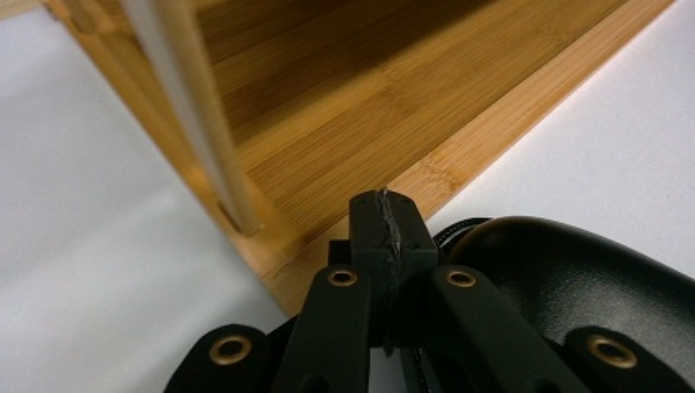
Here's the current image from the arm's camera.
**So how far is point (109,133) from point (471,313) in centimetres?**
16.2 cm

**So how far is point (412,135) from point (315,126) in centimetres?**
4.4 cm

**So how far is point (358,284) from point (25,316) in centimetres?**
12.0 cm

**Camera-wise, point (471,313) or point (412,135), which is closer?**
point (471,313)

